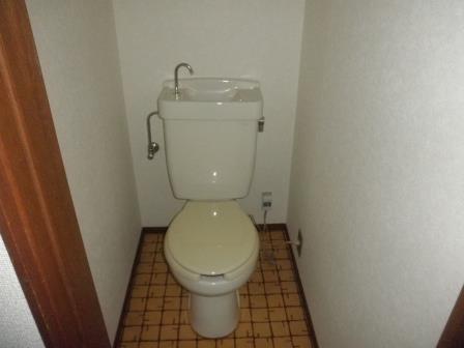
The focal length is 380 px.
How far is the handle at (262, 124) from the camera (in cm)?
169.3
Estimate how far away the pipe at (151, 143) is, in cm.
180.1
